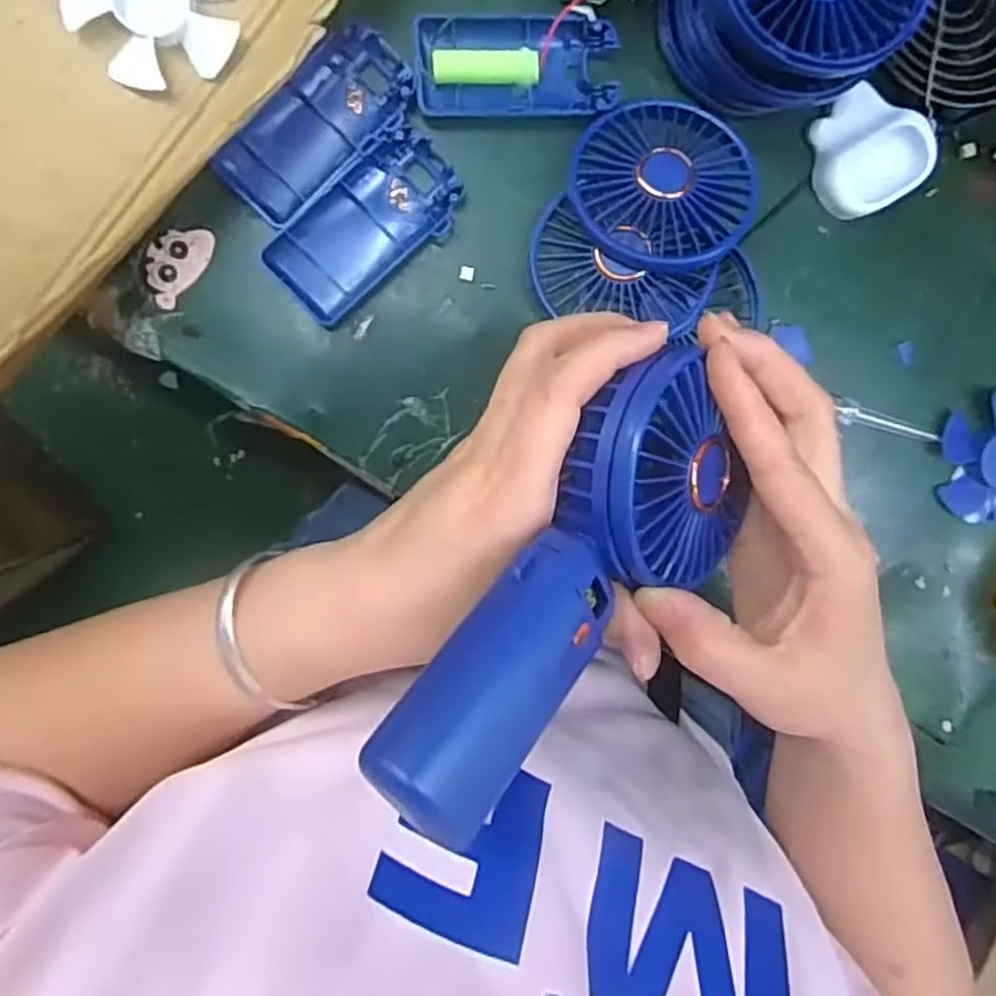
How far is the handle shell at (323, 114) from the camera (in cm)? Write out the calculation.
Edge pixels: (239, 197), (389, 47)
True size ≈ 9.6 cm
Size in the image = √((389 − 239)² + (197 − 47)²) = 212 px
Focal length ≈ 750 px
Depth = focal length × true size ÷ size in the image = 750 × 9.6 ÷ 212 = 34.0 cm
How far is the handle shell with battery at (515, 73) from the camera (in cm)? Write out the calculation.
Edge pixels: (415, 84), (618, 84)
True size ≈ 9.5 cm
Size in the image = 618 − 415 = 203 px
Depth = focal length × true size ÷ size in the image = 750 × 9.5 ÷ 203 = 35.1 cm
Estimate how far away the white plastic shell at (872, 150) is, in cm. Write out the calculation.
Edge pixels: (863, 80), (863, 217)
True size ≈ 6.9 cm
Size in the image = 217 − 80 = 137 px
Depth = focal length × true size ÷ size in the image = 750 × 6.9 ÷ 137 = 37.8 cm
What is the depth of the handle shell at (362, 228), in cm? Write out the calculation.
Edge pixels: (296, 295), (445, 160)
True size ≈ 9.3 cm
Size in the image = √((445 − 296)² + (295 − 160)²) = 201 px
Depth = focal length × true size ÷ size in the image = 750 × 9.3 ÷ 201 = 34.7 cm
